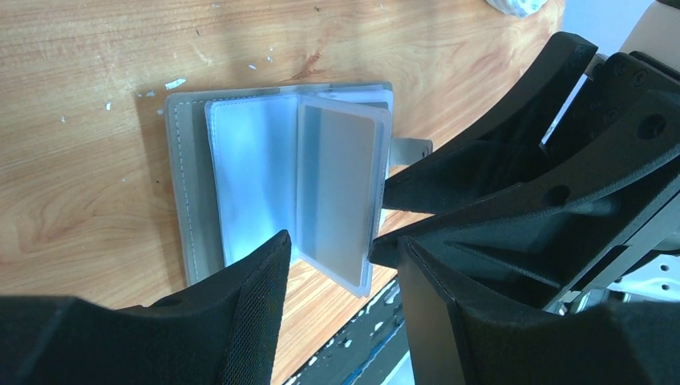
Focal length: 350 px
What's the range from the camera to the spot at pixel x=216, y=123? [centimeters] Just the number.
14.2

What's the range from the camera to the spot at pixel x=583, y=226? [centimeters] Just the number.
13.4

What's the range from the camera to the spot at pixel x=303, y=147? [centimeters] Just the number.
18.2

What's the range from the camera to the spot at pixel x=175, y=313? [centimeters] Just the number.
6.1

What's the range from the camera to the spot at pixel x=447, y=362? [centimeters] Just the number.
7.5

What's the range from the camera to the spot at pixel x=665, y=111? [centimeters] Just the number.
10.2

